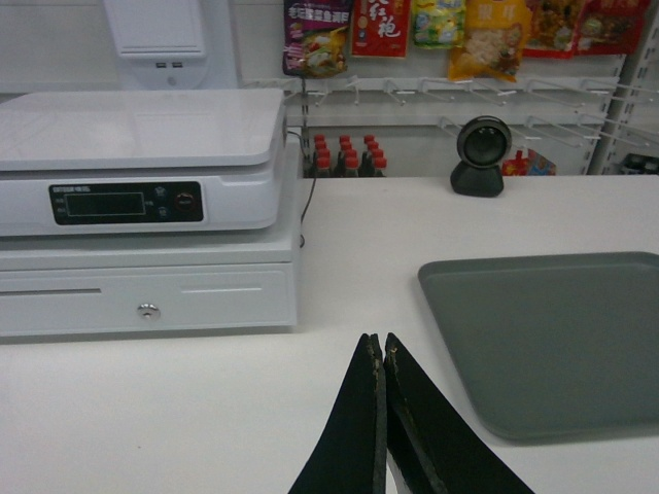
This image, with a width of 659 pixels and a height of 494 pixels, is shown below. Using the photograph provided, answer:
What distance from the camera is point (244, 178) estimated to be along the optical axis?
0.362 metres

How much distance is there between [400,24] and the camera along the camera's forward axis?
1.019 meters

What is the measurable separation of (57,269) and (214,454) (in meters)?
0.223

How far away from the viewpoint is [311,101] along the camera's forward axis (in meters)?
1.131

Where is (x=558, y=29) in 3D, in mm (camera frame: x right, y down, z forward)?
(553, -574, 1045)

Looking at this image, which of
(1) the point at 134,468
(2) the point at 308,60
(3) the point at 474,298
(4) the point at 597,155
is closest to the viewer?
(1) the point at 134,468

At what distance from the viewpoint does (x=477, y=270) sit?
0.534 m

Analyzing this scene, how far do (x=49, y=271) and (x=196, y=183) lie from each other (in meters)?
0.165

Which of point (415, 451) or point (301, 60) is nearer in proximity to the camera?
point (415, 451)

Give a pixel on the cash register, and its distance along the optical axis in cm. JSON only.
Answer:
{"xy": [145, 196], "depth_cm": 35.5}

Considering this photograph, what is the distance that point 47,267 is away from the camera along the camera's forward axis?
37.8cm

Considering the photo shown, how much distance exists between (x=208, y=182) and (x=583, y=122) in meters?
1.220

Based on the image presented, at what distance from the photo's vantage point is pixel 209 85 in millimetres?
643

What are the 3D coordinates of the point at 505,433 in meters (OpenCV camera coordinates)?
(0.133, 0.143, 0.332)

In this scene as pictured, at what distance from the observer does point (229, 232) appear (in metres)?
0.404

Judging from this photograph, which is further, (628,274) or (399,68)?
(399,68)

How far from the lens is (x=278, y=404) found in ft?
1.196

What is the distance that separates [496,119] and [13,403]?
740mm

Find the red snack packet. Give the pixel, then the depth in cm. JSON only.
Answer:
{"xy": [379, 27], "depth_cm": 102.3}
